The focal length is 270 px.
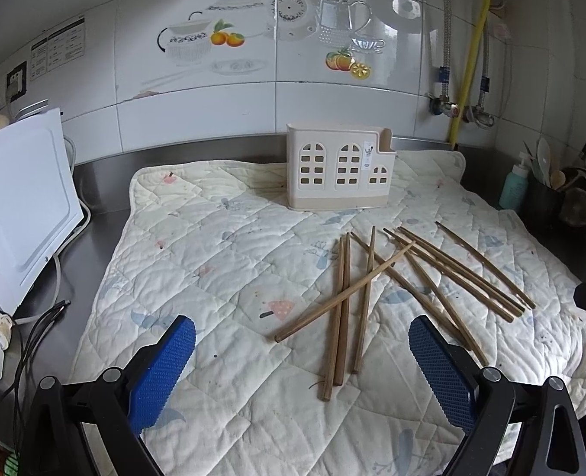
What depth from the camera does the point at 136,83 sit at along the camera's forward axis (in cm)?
39.2

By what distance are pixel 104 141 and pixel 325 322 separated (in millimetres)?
549

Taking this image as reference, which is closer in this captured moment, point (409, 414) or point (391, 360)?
point (409, 414)

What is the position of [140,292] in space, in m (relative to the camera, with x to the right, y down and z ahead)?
(-0.184, 0.065, 0.278)

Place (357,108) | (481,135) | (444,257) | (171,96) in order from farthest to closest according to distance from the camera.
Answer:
(481,135)
(357,108)
(171,96)
(444,257)

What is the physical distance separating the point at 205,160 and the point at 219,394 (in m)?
0.426

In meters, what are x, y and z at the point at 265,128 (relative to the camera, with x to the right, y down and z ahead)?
(-0.056, -0.220, 0.503)

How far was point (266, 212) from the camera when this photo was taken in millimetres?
453

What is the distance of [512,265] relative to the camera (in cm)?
31.9

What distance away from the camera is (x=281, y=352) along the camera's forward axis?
0.734ft

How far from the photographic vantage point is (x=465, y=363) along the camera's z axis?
2.63 inches

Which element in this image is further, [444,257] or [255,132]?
[255,132]

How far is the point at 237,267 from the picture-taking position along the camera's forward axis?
324 mm

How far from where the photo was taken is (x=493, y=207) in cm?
50.1

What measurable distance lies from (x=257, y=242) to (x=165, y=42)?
1.399 feet

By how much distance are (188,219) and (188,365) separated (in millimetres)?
282

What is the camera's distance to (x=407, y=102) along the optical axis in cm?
51.5
